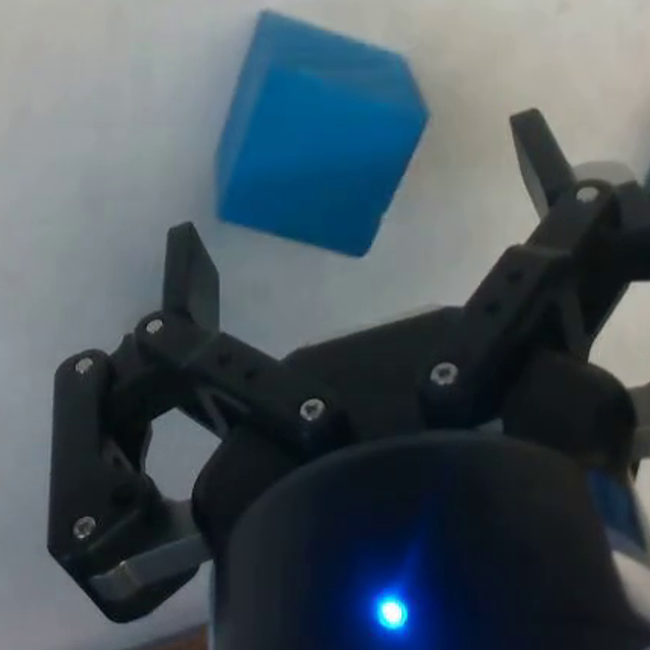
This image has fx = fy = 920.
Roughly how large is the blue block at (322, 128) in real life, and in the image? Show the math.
Physical size: about 6.7 cm
Edge pixels: (287, 237), (352, 40)
Apparent size = sqrt((352 - 287)^2 + (237 - 40)^2) = 207 px
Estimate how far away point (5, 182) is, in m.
0.324
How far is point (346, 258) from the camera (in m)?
0.342
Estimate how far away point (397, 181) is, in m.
0.266
